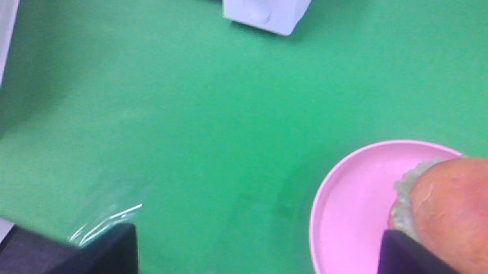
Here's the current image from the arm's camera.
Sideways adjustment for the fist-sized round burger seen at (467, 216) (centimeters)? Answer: Right by 15.5 cm.
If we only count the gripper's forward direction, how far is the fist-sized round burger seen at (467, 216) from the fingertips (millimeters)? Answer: Roughly 163 mm.
